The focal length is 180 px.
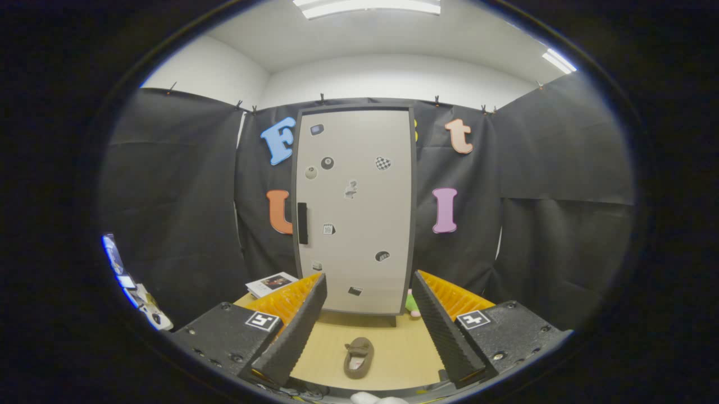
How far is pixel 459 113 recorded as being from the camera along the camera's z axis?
0.993 metres

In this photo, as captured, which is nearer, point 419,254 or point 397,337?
point 397,337

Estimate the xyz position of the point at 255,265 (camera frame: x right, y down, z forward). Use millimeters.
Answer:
(-762, 451, 1064)

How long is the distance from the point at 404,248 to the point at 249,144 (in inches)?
49.69

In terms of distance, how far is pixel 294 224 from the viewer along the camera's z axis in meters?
0.562

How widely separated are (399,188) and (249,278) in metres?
1.264

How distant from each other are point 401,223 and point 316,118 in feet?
1.563

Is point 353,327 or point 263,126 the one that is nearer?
point 353,327

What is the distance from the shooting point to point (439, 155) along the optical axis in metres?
1.015

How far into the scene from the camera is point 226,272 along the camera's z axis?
2.935 feet

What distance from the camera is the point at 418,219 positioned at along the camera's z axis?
3.435 feet

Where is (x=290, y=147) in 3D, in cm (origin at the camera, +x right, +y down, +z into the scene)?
(-48.3, -45.8, 105.3)

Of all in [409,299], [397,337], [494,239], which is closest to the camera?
[397,337]

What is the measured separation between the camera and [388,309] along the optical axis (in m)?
0.580

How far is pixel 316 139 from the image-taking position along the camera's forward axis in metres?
0.534

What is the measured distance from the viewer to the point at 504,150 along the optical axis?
0.915m

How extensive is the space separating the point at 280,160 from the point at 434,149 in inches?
38.42

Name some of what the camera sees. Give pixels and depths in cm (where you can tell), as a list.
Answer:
- cabinet door (355,210): 54.2 cm
- table (404,353)
